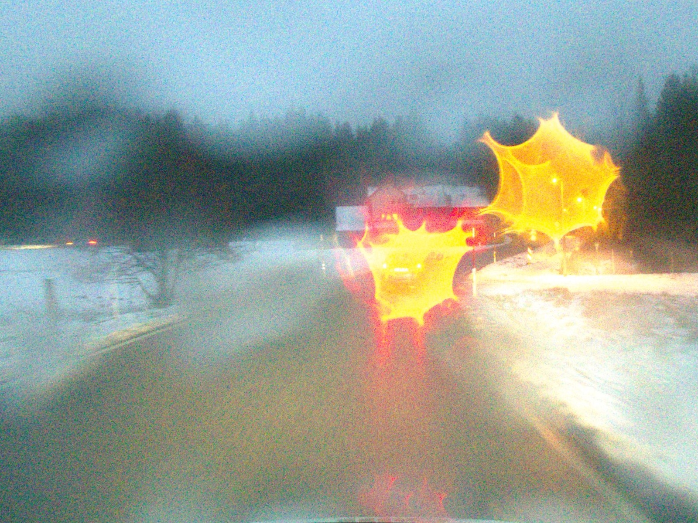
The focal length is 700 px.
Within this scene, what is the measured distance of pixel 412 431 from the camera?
21.3 feet

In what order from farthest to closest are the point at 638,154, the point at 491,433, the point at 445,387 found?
the point at 638,154, the point at 445,387, the point at 491,433

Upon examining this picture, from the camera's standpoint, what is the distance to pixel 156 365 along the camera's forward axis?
969 centimetres

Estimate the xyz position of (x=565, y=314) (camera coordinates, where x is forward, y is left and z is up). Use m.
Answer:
(17.29, -5.32, -1.25)

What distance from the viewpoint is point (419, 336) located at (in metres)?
13.5

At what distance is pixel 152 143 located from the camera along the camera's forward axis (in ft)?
117

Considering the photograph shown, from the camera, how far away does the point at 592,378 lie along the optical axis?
978 cm

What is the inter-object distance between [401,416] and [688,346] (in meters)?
5.67

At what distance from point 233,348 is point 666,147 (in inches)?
2821

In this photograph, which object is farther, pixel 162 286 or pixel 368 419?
pixel 162 286

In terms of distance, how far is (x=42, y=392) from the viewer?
7.96m

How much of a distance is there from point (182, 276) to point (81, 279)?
17.3 ft

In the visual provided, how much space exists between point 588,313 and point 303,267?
21.6 meters

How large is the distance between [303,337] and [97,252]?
78.8 ft

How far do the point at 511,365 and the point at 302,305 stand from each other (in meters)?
10.3

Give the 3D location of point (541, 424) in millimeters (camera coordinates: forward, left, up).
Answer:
(6757, -1850, -1490)

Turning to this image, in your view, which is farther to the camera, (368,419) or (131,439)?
(368,419)

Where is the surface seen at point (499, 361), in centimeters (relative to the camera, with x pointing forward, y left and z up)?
(1087, -232, -147)

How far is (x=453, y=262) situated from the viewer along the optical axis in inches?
948

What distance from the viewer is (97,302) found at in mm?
44730

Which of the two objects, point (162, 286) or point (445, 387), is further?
point (162, 286)

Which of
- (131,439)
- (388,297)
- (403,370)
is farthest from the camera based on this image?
(388,297)

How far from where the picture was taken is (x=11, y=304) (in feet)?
145
